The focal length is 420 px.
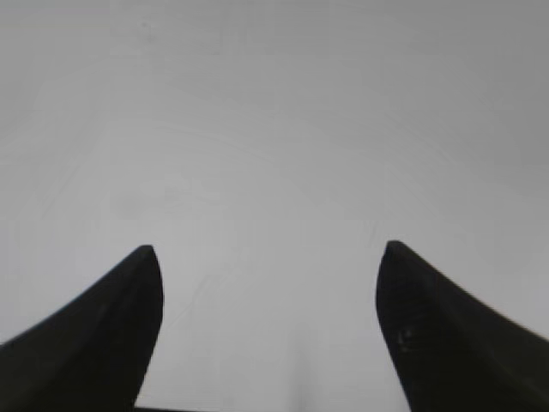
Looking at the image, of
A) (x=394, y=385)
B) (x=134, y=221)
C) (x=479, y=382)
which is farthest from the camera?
(x=134, y=221)

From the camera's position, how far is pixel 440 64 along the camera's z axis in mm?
362

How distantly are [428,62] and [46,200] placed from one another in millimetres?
326

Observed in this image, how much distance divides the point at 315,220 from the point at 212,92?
0.136m

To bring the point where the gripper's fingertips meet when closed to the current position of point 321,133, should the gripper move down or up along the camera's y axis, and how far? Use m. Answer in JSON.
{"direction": "up", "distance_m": 0.071}

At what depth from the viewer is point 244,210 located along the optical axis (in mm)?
315

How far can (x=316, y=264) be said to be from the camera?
0.302m

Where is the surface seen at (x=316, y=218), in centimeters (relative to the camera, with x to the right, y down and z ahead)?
(3.0, 2.1, 31.4)

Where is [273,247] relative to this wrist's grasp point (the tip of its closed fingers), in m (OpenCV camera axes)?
(-0.001, 0.016, 0.184)

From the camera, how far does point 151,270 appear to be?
0.110 m

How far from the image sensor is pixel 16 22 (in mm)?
367

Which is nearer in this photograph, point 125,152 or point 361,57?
point 125,152

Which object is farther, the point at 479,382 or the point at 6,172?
the point at 6,172

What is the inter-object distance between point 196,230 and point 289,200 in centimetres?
7.3

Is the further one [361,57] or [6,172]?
[361,57]

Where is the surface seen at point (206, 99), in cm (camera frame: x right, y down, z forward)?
(-5.7, -7.4, 34.6)

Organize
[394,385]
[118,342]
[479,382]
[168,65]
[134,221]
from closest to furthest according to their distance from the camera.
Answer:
[479,382]
[118,342]
[394,385]
[134,221]
[168,65]

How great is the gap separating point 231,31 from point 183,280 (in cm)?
21.6

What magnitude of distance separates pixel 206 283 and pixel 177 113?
139 millimetres

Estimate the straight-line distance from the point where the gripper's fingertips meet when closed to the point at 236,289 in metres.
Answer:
0.181

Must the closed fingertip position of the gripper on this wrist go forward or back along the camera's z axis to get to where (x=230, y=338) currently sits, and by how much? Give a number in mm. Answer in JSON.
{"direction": "forward", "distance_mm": 162}

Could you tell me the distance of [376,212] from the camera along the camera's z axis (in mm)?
316

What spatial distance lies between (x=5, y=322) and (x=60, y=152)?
0.414 feet

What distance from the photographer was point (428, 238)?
31.0cm

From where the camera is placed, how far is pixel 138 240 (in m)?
0.305

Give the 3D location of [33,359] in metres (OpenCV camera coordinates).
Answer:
(-0.039, 0.027, 0.069)

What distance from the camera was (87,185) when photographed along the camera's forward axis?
31.8 centimetres
